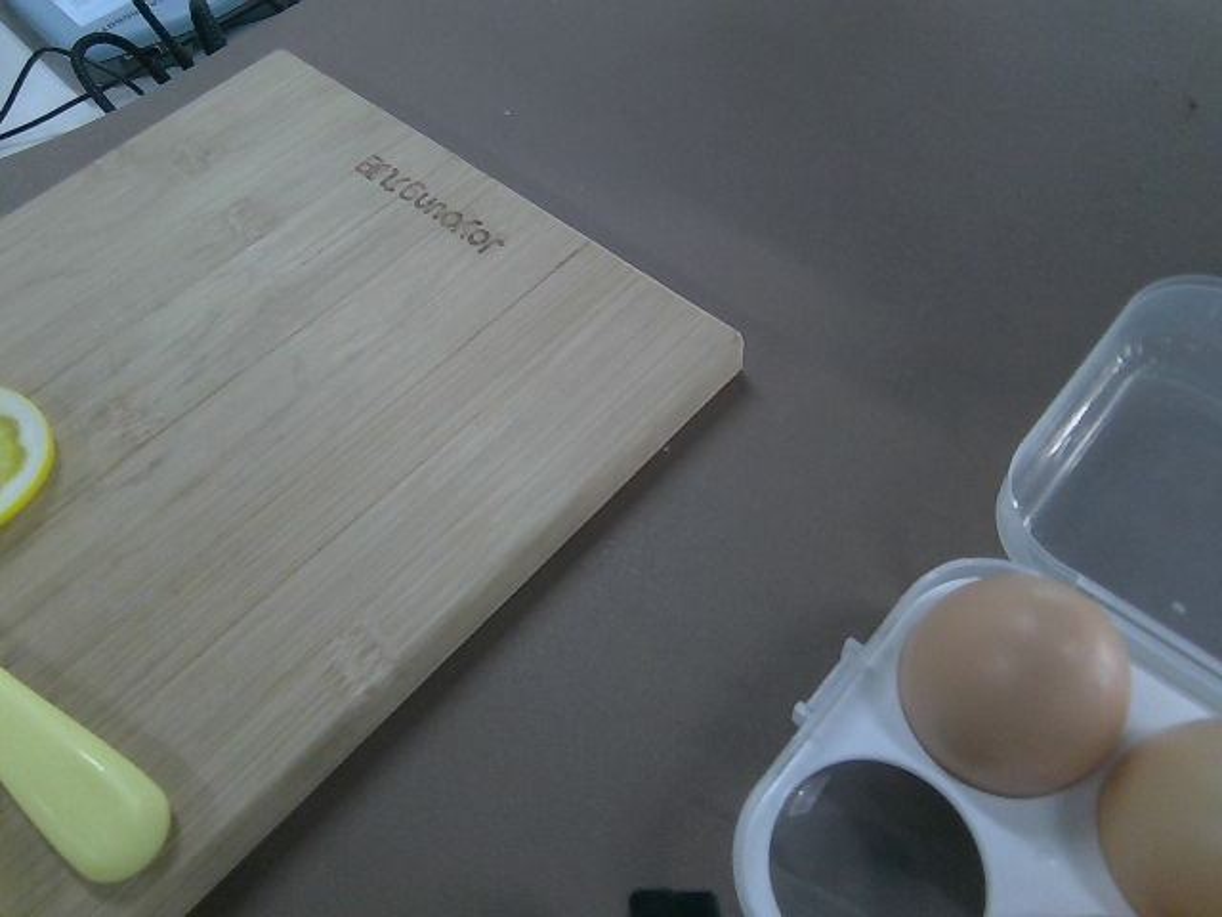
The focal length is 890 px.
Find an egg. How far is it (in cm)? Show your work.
Location: (1012, 677)
Opposite edges: (1013, 574), (1013, 795)
Size in pixels = 795 - 574 = 221 px
Physical size ≈ 4.4 cm
Depth = focal length * physical size / size in pixels = 890 * 4.4 / 221 = 17.7 cm
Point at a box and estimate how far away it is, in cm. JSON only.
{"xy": [1110, 501], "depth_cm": 24.7}
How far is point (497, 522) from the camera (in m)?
0.239
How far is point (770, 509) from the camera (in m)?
0.254
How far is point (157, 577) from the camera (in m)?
0.235
